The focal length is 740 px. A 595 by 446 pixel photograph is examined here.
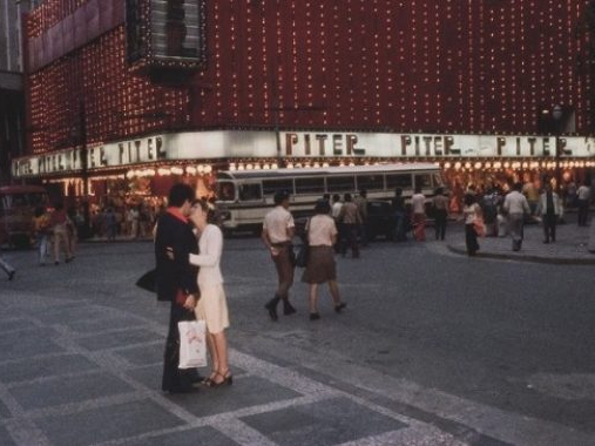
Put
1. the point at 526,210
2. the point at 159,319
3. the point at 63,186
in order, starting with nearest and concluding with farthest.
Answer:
the point at 159,319, the point at 526,210, the point at 63,186

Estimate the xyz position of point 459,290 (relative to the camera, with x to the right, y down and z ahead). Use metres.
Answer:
(2.65, 1.10, 11.94)

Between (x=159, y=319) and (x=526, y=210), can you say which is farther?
(x=526, y=210)

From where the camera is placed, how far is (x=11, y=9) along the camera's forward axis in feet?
237

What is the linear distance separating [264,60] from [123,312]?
28.2 metres

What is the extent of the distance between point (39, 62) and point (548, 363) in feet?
186

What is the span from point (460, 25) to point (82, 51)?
2476 centimetres

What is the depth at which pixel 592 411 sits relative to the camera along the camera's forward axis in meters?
5.32

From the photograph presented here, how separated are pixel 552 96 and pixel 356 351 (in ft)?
144

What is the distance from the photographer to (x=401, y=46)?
41.3 meters

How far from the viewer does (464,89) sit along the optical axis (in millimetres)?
44290

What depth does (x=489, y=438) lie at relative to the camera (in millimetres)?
4813

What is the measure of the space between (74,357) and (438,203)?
56.0ft

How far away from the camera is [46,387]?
6.64 metres

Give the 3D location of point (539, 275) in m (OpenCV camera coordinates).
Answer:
(4.46, 0.96, 13.42)

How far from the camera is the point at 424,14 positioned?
42.1 meters

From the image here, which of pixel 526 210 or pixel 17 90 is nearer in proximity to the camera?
pixel 526 210

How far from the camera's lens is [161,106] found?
38025 millimetres

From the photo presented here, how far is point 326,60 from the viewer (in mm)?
38907

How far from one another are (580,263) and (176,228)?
432 inches

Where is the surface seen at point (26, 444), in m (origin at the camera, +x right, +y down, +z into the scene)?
(-1.85, 1.51, 5.11)

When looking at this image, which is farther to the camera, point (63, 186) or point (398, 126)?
point (63, 186)

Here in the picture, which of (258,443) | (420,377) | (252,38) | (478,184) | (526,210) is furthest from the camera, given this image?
(478,184)
